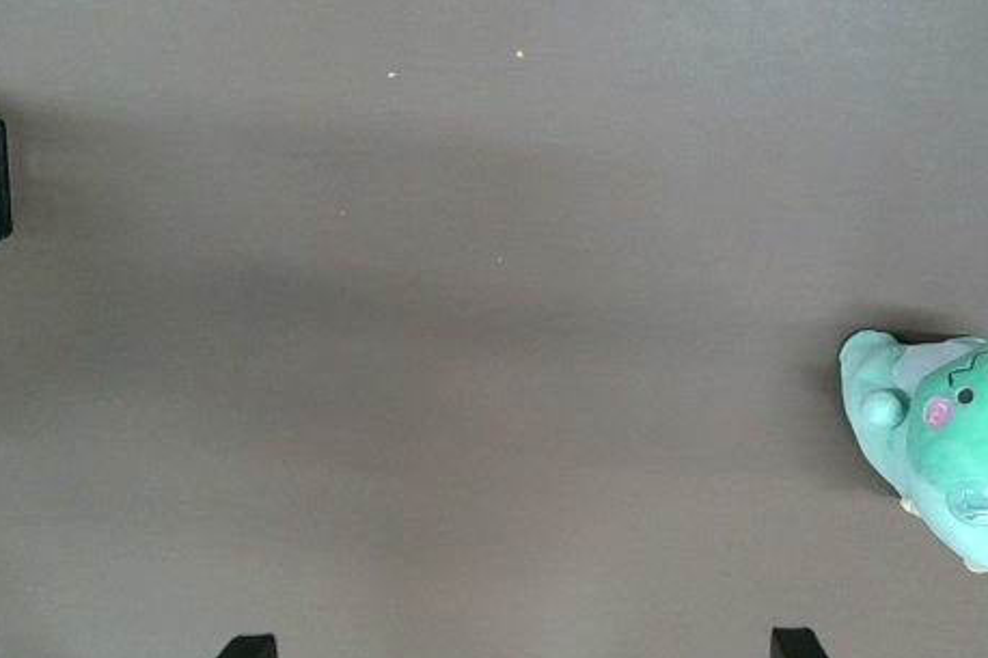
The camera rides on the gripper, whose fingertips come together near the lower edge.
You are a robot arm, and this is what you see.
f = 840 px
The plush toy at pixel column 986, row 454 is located 13 inches from the end effector's fingertips.
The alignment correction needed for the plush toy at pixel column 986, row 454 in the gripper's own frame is 8 inches right and 1 inch down.
